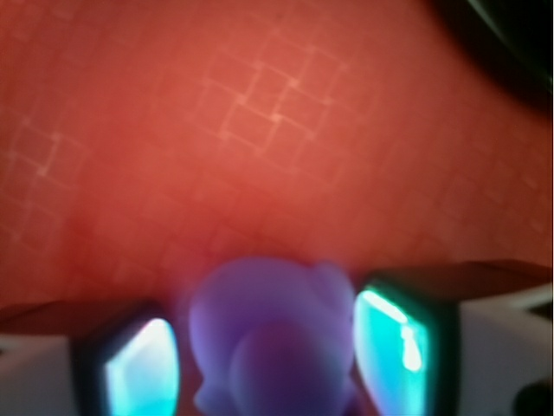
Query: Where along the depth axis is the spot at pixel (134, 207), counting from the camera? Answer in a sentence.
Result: The spot at pixel (134, 207) is at a depth of 6.2 centimeters.
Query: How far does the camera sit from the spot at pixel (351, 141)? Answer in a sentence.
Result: The camera sees the spot at pixel (351, 141) at a depth of 6.3 centimeters.
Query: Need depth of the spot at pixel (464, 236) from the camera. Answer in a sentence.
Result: In this image, the depth of the spot at pixel (464, 236) is roughly 6.6 centimeters.
